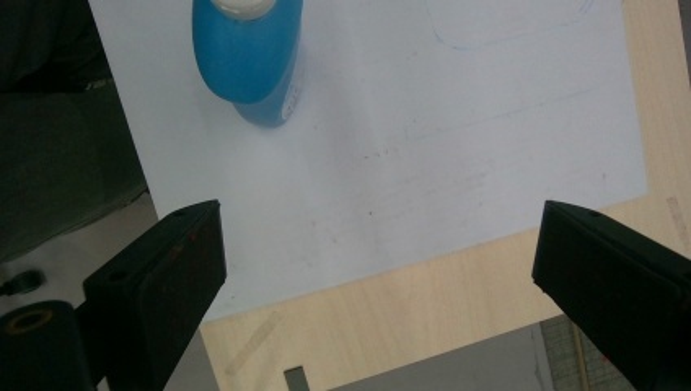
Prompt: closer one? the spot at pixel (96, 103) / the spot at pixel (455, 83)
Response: the spot at pixel (455, 83)

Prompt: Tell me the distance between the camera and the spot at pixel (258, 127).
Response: 33.4 cm

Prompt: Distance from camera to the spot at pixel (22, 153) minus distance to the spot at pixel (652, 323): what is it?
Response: 33.5 cm

